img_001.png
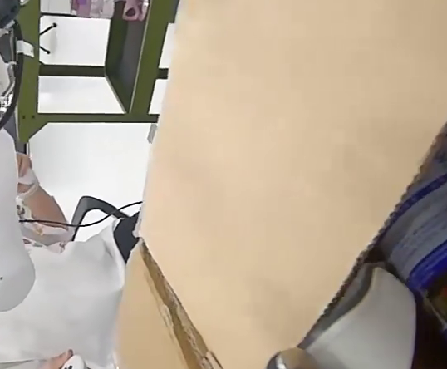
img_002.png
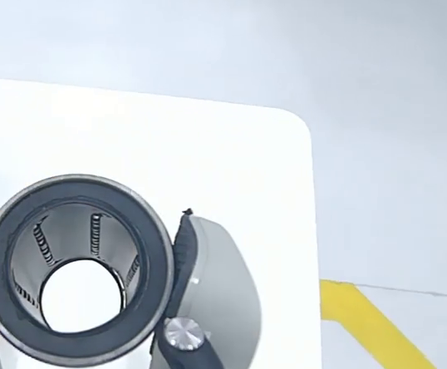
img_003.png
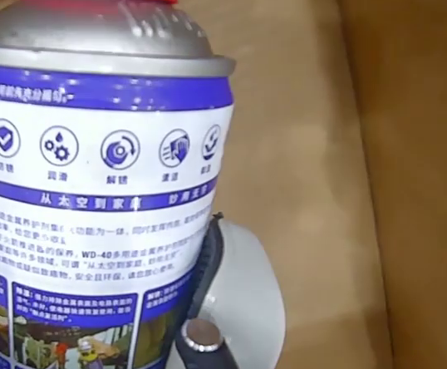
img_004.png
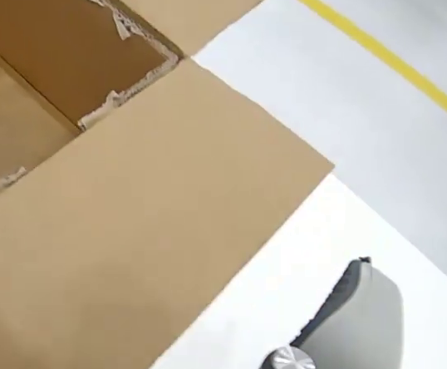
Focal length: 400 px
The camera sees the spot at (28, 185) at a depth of 20.0 cm.
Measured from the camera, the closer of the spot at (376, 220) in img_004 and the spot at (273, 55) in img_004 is the spot at (376, 220) in img_004.
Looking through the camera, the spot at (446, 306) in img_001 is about 17.6 cm away.
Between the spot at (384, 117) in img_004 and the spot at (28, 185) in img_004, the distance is 169.5 cm.
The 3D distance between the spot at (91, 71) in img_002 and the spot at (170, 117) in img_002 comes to 90.0 cm.
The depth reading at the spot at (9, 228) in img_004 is 18.3 cm.
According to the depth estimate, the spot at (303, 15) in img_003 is 19.2 cm from the camera.
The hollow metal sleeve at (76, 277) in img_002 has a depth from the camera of 31.0 cm.
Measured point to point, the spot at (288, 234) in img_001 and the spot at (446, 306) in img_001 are 8.9 cm apart.
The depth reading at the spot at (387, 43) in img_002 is 154.3 cm.
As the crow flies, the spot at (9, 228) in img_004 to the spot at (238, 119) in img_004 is 15.7 cm.
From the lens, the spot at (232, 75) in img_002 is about 131.4 cm away.
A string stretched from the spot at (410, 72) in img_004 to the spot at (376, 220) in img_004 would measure 164.1 cm.
